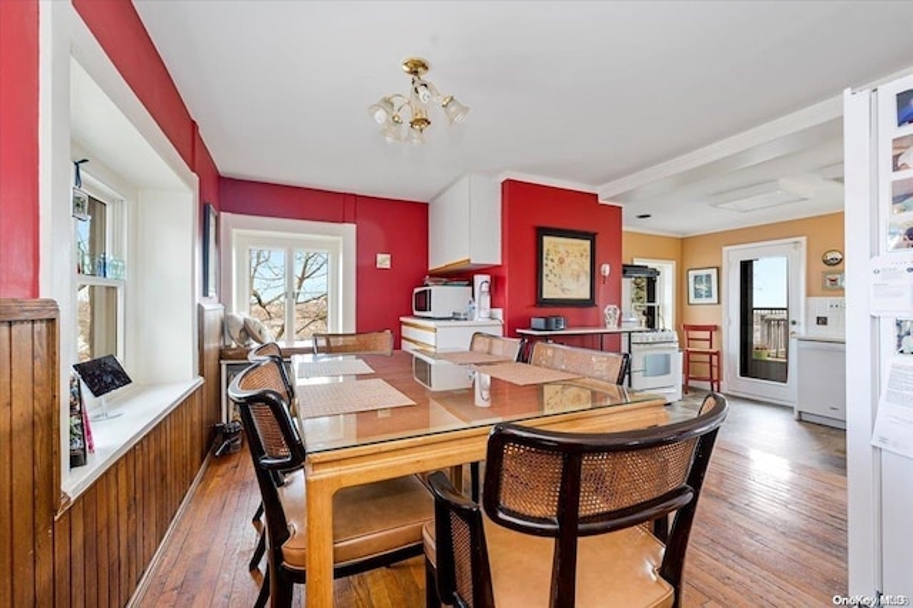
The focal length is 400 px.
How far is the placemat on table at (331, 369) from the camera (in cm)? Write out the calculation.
Endpoints: (297, 370), (369, 365)
Actual size ≈ 35.5 cm
Apparent size = √((369 − 297)² + (370 − 365)²) = 72 px
Depth = focal length × actual size / apparent size = 400 × 35.5 / 72 = 197.2 cm
